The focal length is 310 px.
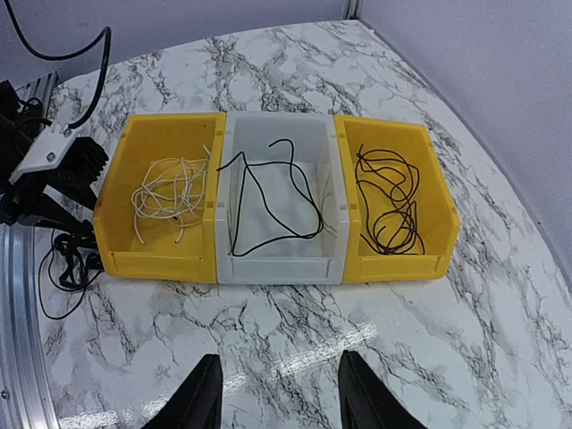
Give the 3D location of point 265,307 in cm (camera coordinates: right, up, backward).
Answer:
(-1.3, -9.8, -30.6)

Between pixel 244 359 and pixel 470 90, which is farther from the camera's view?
pixel 470 90

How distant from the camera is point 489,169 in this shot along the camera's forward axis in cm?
42.2

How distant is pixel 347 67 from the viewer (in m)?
0.52

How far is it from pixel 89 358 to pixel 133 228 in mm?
158

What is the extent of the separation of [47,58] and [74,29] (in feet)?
0.30

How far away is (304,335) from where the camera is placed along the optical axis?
0.29 metres

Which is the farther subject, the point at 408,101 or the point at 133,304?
the point at 408,101

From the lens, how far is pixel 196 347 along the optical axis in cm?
28.1

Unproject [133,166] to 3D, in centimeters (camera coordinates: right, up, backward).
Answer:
(-16.7, 5.2, -32.6)

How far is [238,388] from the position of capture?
264mm

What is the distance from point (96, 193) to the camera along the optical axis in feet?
1.18

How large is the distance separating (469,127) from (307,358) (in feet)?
1.56

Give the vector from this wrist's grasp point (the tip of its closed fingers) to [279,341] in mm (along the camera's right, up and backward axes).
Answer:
(0, -77, -196)

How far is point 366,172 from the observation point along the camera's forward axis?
382mm

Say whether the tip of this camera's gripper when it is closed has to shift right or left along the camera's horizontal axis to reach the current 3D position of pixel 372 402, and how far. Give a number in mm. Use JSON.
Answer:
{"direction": "right", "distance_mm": 22}

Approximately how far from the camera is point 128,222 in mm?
317

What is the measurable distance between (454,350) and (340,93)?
0.41 meters

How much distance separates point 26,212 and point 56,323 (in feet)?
0.48

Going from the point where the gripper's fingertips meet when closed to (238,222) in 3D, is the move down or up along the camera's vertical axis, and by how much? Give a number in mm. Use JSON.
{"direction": "up", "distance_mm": 41}

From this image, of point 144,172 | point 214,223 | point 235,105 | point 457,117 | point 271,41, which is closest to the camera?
point 214,223

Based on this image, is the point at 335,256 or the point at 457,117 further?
the point at 457,117

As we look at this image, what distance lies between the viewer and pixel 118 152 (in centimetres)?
29.6

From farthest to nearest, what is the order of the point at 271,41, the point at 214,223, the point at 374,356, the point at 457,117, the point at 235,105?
the point at 271,41 > the point at 457,117 > the point at 235,105 > the point at 374,356 > the point at 214,223

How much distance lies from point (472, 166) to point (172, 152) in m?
0.45

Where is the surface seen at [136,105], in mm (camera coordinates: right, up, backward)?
(-231, 173, -445)

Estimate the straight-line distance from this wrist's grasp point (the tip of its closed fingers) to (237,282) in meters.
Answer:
0.20
